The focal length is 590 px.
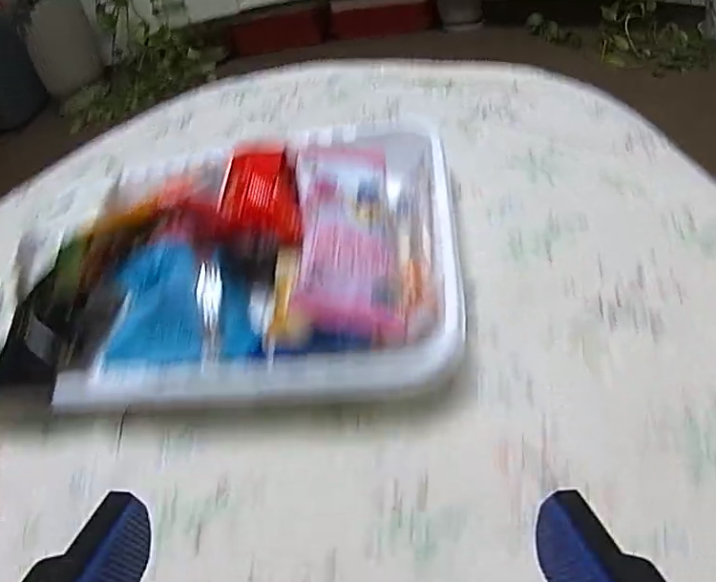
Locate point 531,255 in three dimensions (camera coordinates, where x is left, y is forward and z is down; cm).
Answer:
(-8.9, 29.2, -1.9)

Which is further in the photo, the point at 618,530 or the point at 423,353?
the point at 423,353

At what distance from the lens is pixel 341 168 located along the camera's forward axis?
1.000 feet

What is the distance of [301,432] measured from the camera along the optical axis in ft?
0.78

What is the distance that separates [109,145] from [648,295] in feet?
1.65

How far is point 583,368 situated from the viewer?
23.5cm

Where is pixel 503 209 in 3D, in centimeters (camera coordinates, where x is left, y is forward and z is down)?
(-8.2, 32.3, -4.7)

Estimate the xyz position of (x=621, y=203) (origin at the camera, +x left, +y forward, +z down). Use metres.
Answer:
(-0.150, 0.308, -0.052)

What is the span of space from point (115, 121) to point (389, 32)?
3.572 ft

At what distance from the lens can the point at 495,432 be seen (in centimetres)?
22.2

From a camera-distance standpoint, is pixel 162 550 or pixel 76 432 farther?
pixel 76 432

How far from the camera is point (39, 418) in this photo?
0.27 meters

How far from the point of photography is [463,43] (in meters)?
1.86

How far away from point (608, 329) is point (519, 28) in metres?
1.99

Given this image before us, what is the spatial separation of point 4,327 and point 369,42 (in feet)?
6.55

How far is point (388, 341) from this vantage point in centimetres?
23.3

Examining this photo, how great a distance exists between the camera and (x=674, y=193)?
306 millimetres

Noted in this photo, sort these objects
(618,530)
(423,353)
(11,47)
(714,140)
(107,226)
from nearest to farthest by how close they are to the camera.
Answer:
1. (618,530)
2. (423,353)
3. (107,226)
4. (714,140)
5. (11,47)

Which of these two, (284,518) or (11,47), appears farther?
(11,47)

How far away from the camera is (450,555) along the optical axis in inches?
7.40

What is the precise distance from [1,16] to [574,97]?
2.47m

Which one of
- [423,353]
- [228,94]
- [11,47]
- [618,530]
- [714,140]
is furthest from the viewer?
[11,47]

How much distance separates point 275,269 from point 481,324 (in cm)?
10.0
